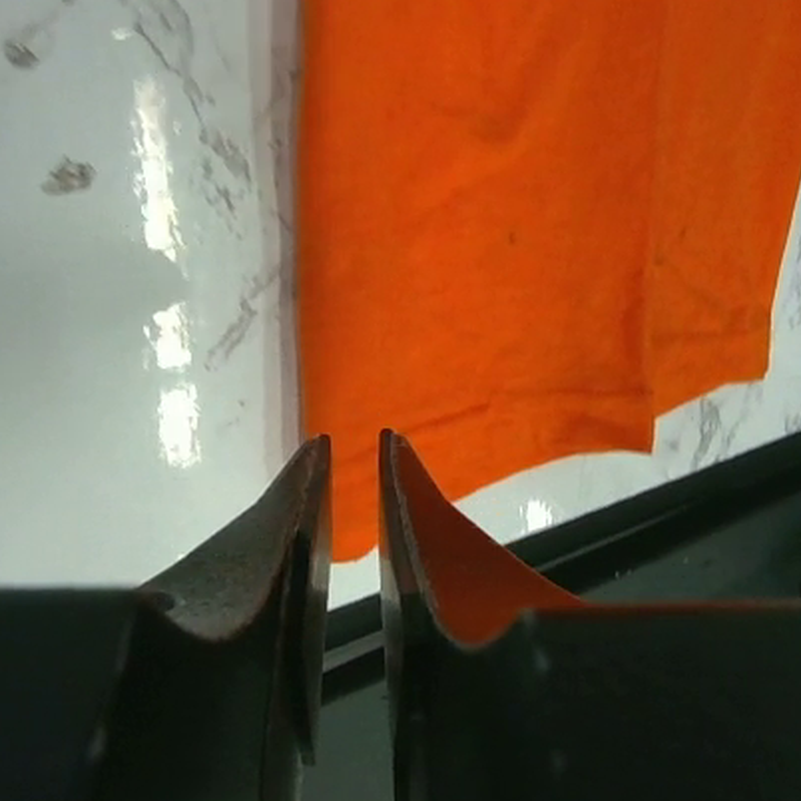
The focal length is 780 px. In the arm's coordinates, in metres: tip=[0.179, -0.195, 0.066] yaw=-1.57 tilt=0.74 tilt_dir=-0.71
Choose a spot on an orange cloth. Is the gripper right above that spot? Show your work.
Orange cloth: pixel (497, 24)
Spot straight below the gripper: (232, 361)
Offset right in the picture ≈ 0.073 m
Offset up in the picture ≈ 0.080 m
Picture right, in the arm's axes = (cos(yaw), sin(yaw)) = (cos(-1.57), sin(-1.57)) = (0.001, -1.000)
Picture up, in the arm's axes = (-sin(yaw), cos(yaw)) = (1.000, 0.001)
Move = offset right × picture right + offset up × picture up = 0.073 × (0.001, -1.000) + 0.080 × (1.000, 0.001) = (0.080, -0.073) m
Target = tip + move = (0.179, -0.195) + (0.080, -0.073) = (0.259, -0.268) m
Length of the move = √(0.080² + (-0.073)²) = 0.108 m
Lined up (within 0.02 m)? 0.108 ≥ 0.02, so no
